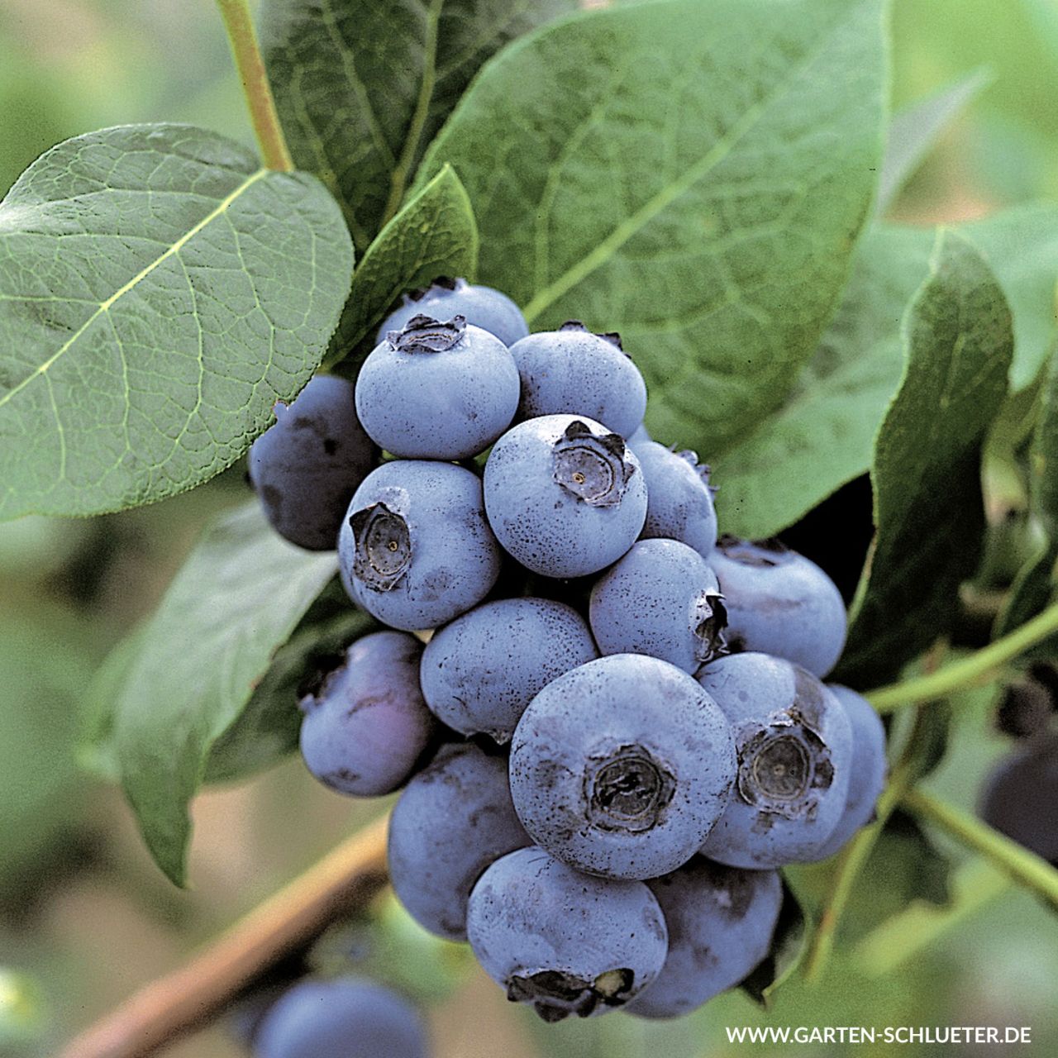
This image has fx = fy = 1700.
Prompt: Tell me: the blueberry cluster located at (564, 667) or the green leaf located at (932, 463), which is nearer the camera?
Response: blueberry cluster

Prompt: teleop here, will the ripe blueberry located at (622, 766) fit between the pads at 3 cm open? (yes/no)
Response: Yes.

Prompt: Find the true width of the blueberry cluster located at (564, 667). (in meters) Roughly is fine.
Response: 0.04

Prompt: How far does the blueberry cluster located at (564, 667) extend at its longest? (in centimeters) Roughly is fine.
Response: 6

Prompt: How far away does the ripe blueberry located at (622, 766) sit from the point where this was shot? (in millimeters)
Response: 117

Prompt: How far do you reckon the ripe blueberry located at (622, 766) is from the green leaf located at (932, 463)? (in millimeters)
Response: 52

